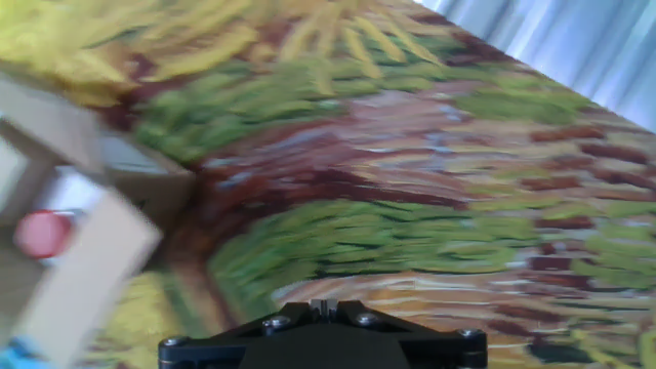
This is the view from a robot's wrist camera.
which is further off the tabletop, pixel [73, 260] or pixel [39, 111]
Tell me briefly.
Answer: Of pixel [73, 260] and pixel [39, 111], pixel [39, 111] is higher.
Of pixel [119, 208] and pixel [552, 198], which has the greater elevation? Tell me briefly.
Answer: Of pixel [119, 208] and pixel [552, 198], pixel [119, 208] is higher.
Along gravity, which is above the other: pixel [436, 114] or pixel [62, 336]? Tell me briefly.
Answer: The one that's higher is pixel [62, 336].
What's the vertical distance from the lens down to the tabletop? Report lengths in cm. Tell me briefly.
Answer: The lens's height over the tabletop is 40.4 cm.
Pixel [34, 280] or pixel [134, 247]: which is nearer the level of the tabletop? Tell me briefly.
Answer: Of pixel [34, 280] and pixel [134, 247], pixel [34, 280] is lower.
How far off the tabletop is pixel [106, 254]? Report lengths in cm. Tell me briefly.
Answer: Pixel [106, 254] is 15.1 cm above the tabletop.
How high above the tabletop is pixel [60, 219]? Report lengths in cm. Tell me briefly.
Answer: Measured up from the tabletop, pixel [60, 219] is at 10.3 cm.
